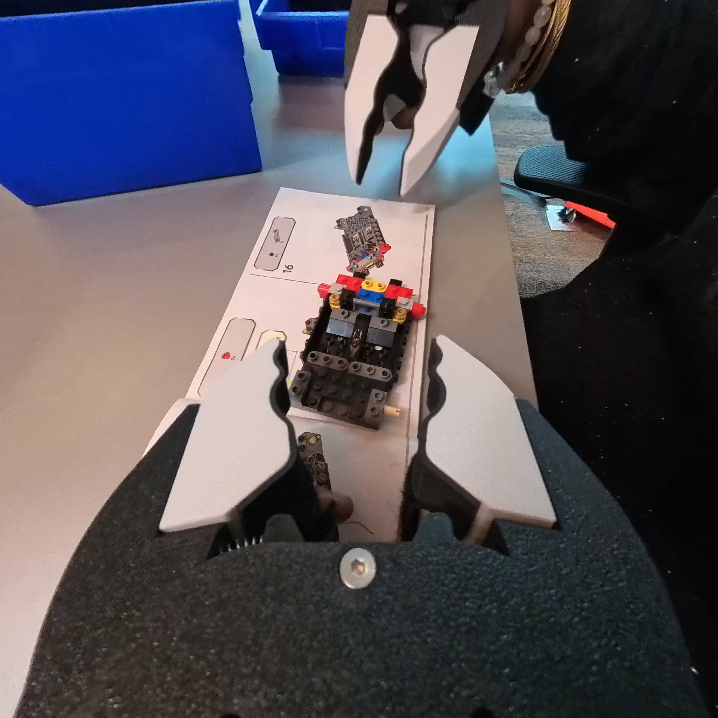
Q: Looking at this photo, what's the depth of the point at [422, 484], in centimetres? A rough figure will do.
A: 8 cm from the camera.
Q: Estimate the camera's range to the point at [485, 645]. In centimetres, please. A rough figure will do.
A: I'd estimate 4 cm.
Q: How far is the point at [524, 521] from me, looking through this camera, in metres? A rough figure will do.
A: It's about 0.06 m away.
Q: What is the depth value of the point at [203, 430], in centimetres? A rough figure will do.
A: Looks like 8 cm.
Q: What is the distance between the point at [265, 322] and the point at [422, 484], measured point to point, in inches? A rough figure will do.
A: Around 6 in.
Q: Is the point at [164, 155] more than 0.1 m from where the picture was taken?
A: Yep
